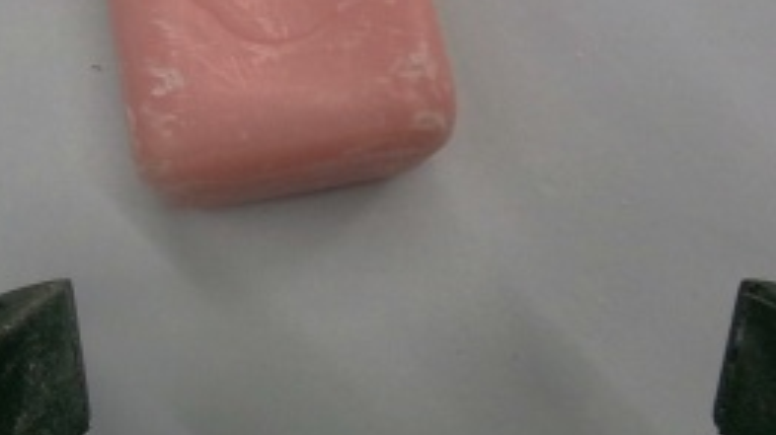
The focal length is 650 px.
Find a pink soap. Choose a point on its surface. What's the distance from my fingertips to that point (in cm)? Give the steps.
Where the fingertips would meet: at (399, 306), depth ≈ 11.2 cm
Pink soap: at (276, 39), depth ≈ 9.6 cm
Ahead = object depth - fingertip depth = 9.6 - 11.2 = -1.6 cm
Right of the fingertips ≈ -1.9 cm
Down from the fingertips ≈ -4.1 cm
Total distance = sqrt(ahead^2 + right^2 + down^2) = sqrt((-1.6)^2 + (-1.9)^2 + (-4.1)^2) = 4.8 cm
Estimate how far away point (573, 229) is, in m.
0.125
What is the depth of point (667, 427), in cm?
12.1
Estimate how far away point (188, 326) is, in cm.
11.5
